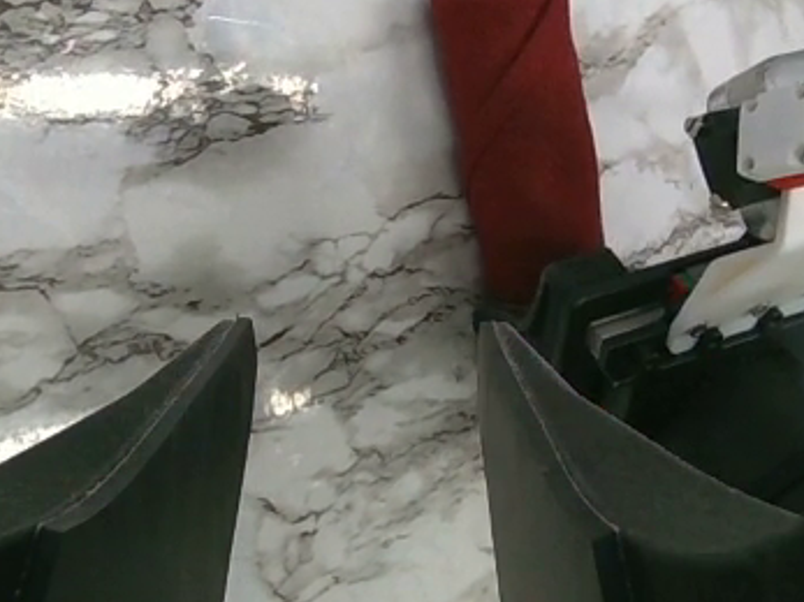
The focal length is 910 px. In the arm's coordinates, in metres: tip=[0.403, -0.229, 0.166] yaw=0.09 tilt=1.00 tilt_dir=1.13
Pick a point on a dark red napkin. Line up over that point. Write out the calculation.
Dark red napkin: at (501, 17)
Where the gripper would land: (69, 272)
Gap right in the picture: about 0.140 m
Gap up in the picture: about 0.083 m
Picture right, in the arm's axes = (cos(yaw), sin(yaw)) = (cos(0.09), sin(0.09)) = (0.996, 0.090)
Picture up, in the arm's axes = (-sin(yaw), cos(yaw)) = (-0.090, 0.996)
Move = gap right * picture right + gap up * picture up = 0.140 * (0.996, 0.090) + 0.083 * (-0.090, 0.996) = (0.132, 0.095) m
New position = tip + move = (0.403, -0.229) + (0.132, 0.095) = (0.535, -0.134) m
Length of the move = sqrt(0.132^2 + 0.095^2) = 0.163 m
Lined up before moving (within 0.02 m)? 0.163 >= 0.02, so no
